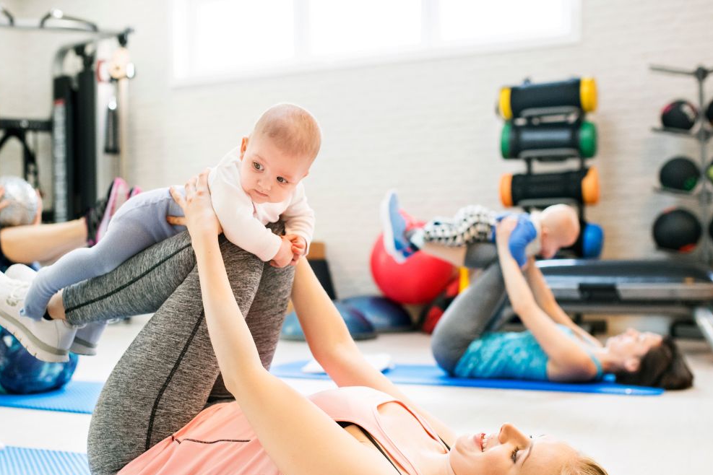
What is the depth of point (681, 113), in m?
5.74
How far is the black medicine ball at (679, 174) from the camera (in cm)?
573.8
